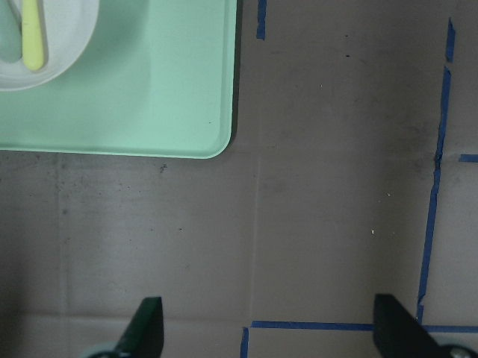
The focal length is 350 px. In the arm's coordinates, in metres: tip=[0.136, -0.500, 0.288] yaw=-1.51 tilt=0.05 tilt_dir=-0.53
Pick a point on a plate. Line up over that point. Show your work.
Plate: pixel (70, 19)
Where the gripper would land: (246, 210)
Error right in the image ≈ -0.203 m
Error up in the image ≈ 0.237 m
Image right, in the arm's axes = (cos(yaw), sin(yaw)) = (cos(-1.51), sin(-1.51)) = (0.061, -0.998)
Image up, in the arm's axes = (-sin(yaw), cos(yaw)) = (0.998, 0.061)
Move = error right · image right + error up · image up = -0.203 · (0.061, -0.998) + 0.237 · (0.998, 0.061) = (0.224, 0.217) m
New position = tip + move = (0.136, -0.500) + (0.224, 0.217) = (0.360, -0.283) m
Distance to move = √(0.224² + 0.217²) = 0.312 m
Lined up to begin with (within 0.02 m)? 0.312 ≥ 0.02, so no
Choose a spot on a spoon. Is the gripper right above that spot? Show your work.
Spoon: pixel (32, 36)
Where the gripper would land: (246, 210)
Error right in the image ≈ -0.245 m
Error up in the image ≈ 0.215 m
Image right, in the arm's axes = (cos(yaw), sin(yaw)) = (cos(-1.51), sin(-1.51)) = (0.061, -0.998)
Image up, in the arm's axes = (-sin(yaw), cos(yaw)) = (0.998, 0.061)
Move = error right · image right + error up · image up = -0.245 · (0.061, -0.998) + 0.215 · (0.998, 0.061) = (0.200, 0.258) m
New position = tip + move = (0.136, -0.500) + (0.200, 0.258) = (0.336, -0.242) m
Distance to move = √(0.200² + 0.258²) = 0.326 m
Lined up (within 0.02 m)? 0.326 ≥ 0.02, so no
